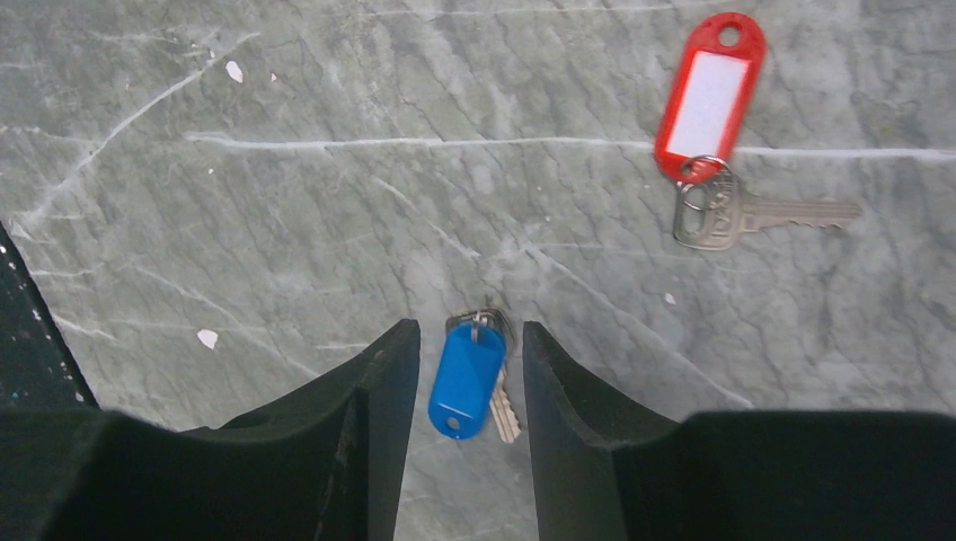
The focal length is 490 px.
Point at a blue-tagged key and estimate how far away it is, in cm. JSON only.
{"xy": [479, 331], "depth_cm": 17.2}
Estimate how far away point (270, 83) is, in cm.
17.3
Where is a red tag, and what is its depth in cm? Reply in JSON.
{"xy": [715, 81], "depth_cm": 14.3}
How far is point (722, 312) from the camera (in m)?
0.160
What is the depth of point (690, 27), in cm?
14.4
